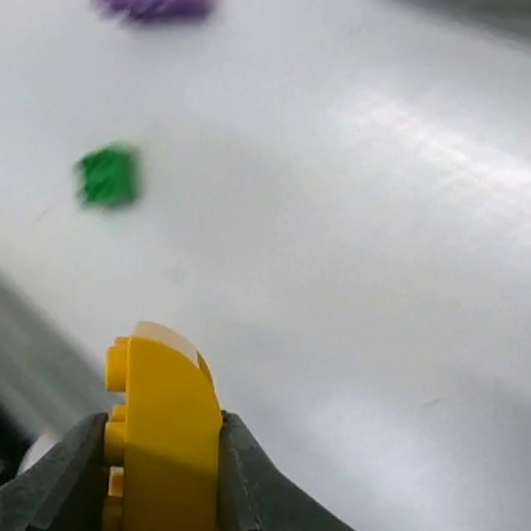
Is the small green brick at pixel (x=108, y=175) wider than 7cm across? No.
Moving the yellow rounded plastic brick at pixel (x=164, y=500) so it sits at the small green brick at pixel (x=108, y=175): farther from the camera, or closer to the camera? farther
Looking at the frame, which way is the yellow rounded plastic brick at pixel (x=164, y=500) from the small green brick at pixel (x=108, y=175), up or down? down
